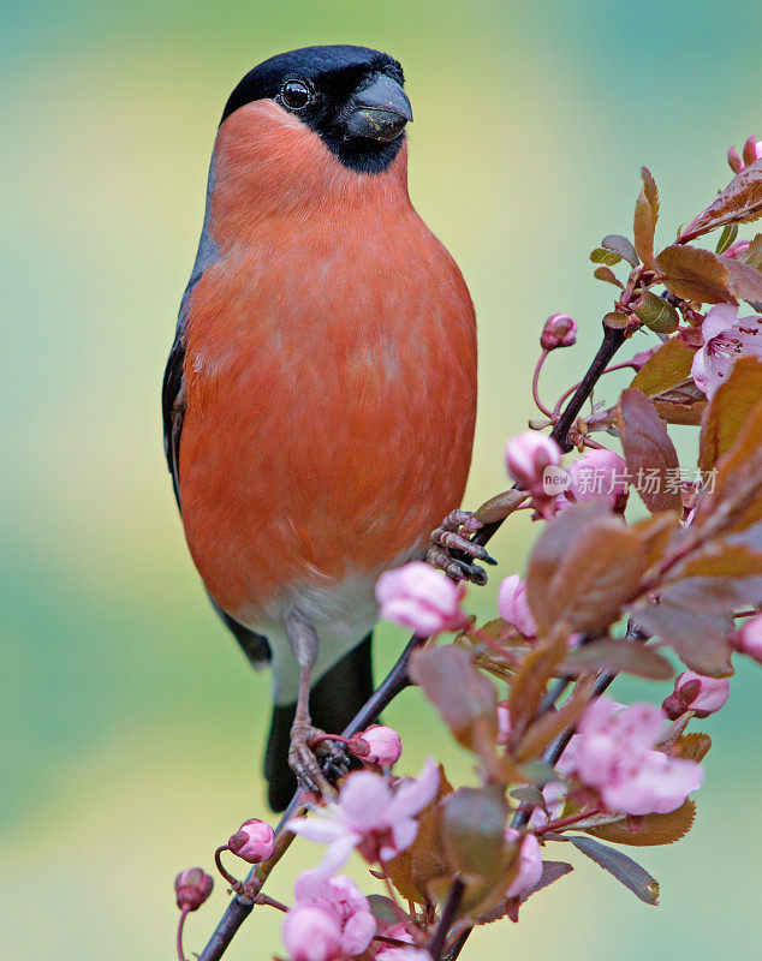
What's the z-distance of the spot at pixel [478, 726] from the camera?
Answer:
~10.2 inches
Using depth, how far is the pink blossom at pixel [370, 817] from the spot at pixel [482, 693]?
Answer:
~1.2 inches
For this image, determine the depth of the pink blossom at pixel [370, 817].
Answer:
~10.5 inches
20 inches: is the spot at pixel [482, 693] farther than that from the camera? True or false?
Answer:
False
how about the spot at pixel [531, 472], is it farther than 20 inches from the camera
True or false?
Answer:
False
